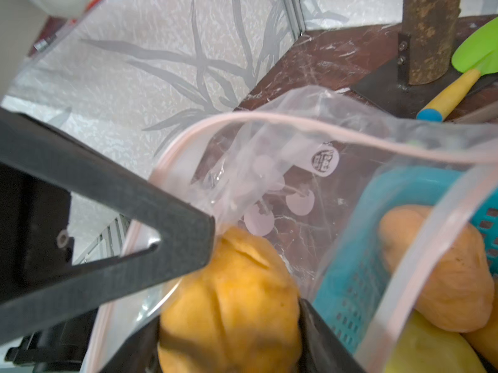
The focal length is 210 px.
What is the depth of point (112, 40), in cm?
43.6
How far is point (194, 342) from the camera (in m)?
0.070
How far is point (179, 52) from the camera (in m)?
0.506
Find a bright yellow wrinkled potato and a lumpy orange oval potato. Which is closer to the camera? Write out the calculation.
Bright yellow wrinkled potato: pixel (229, 328), depth ≈ 7.2 cm
Lumpy orange oval potato: pixel (455, 298), depth ≈ 13.7 cm
Comparison: 7.2 < 13.7
Answer: bright yellow wrinkled potato
